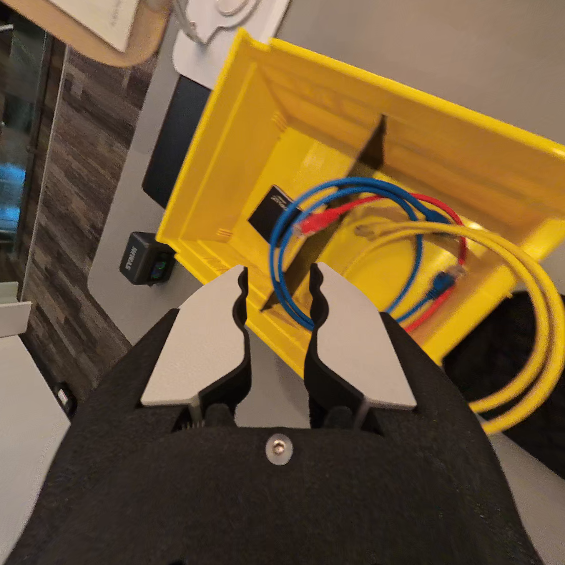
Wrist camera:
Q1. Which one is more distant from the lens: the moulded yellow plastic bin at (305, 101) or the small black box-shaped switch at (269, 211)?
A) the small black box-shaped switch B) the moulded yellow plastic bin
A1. A

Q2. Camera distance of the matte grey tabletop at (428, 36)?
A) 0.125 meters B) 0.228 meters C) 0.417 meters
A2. B

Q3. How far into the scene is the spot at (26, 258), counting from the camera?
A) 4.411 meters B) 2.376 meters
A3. B

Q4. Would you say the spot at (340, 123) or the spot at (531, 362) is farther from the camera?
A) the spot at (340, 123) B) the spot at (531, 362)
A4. A

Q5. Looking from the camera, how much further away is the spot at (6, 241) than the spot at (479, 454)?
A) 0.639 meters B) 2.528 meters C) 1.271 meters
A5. B

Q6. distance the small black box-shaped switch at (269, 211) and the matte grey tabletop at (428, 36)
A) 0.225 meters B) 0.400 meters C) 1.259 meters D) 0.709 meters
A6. A

